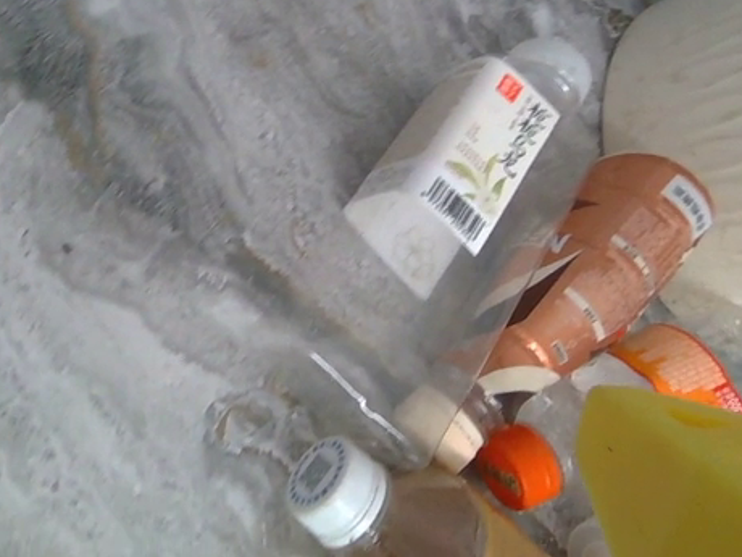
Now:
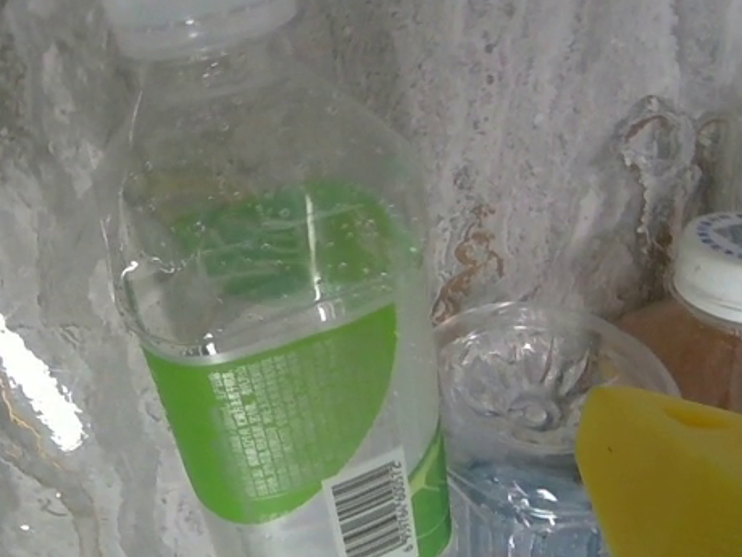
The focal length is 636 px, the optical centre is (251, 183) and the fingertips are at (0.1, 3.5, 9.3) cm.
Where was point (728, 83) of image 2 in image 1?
[262, 348]
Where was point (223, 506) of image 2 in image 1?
out of view
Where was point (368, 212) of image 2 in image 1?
out of view
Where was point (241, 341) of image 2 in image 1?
out of view
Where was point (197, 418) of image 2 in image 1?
out of view
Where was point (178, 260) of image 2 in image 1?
out of view
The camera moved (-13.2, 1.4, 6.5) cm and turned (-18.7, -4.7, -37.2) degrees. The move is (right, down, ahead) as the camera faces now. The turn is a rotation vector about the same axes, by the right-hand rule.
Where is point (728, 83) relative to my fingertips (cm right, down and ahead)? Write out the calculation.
Same point in image 1: (262, 348)
Lens distortion: small
Corrected for the turn = (262, 348) rotated by (18.7, 4.7, 37.2) degrees = (275, 141)
Parallax in x = 275 − 728 = -453 px
Pixels from centre = 275 − 251 = 24 px
Depth = (focal length × move right − pixels from centre × move ahead) / parallax = (636 × (-13.2) − 24 × 6.5) / (-453) = (-8395.2 − 156) / (-453) = -8551.2 / (-453) = 18.9 cm
Right of the camera ≈ 14.4 cm
Down from the camera ≈ -3.0 cm
Offset = (right, down, depth) − fingertips = (14.4, -3.0, 18.9) − (0.1, 3.5, 9.3) = (14.3, -6.5, 9.6) cm
Would closing now pinch that exact spot? no
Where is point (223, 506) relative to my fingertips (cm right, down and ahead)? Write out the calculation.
Same point in image 1: out of view, so can't triangulate
Depth by eye ≈ 12.3 cm
Right of the camera = (x − centre x) × depth / focal length = (223 − 251) × 12.3 / 636 = -0.5 cm
Down from the camera = (y − centre y) × depth / focal length = (506 − 183) × 12.3 / 636 = 6.2 cm
Offset = (right, down, depth) − fingertips = (-0.5, 6.2, 12.3) − (0.1, 3.5, 9.3) = (-0.6, 2.7, 3.0) cm
Would closing now pinch that exact spot? no
